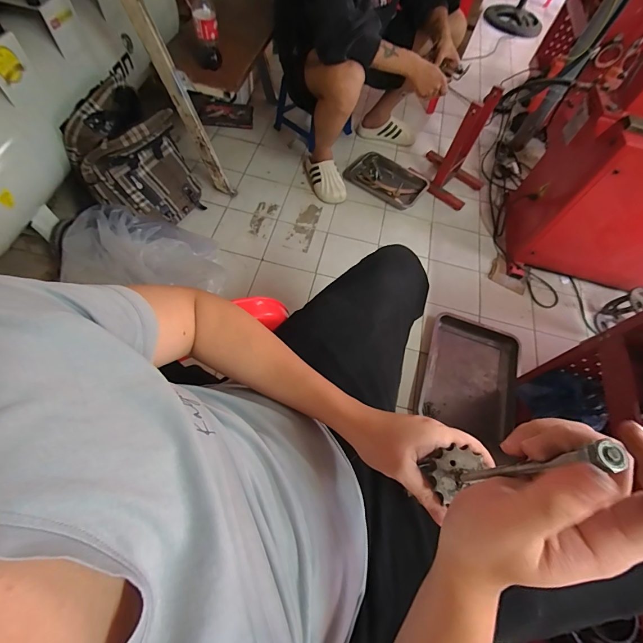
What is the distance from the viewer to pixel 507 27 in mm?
2067

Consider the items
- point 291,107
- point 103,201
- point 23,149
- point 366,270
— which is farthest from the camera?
point 291,107

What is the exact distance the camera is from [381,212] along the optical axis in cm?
134.5

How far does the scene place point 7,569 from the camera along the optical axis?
146 millimetres

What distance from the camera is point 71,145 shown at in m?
0.882

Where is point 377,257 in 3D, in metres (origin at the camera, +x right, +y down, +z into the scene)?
(0.105, -0.119, 0.637)

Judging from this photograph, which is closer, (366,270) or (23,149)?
(366,270)

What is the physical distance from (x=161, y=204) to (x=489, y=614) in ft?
3.939

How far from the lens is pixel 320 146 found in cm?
122.8

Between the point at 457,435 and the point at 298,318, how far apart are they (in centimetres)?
27.3

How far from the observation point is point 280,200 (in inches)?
51.34

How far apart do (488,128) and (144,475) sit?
193.0cm

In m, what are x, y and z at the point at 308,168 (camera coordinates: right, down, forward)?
(-0.051, -0.614, 1.375)

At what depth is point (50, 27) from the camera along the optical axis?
0.783 metres

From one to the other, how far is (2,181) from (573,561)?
114.2 cm

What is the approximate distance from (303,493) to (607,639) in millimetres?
851

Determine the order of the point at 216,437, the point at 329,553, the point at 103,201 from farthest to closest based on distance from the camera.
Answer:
the point at 103,201 > the point at 329,553 > the point at 216,437

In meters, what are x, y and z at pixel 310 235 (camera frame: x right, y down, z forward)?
(-0.040, -0.316, 1.263)

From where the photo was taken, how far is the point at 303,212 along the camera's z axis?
1.299 metres

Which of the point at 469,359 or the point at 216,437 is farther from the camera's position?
the point at 469,359

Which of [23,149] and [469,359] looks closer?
[23,149]

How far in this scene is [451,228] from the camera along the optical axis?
1346 mm

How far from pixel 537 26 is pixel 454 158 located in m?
1.553
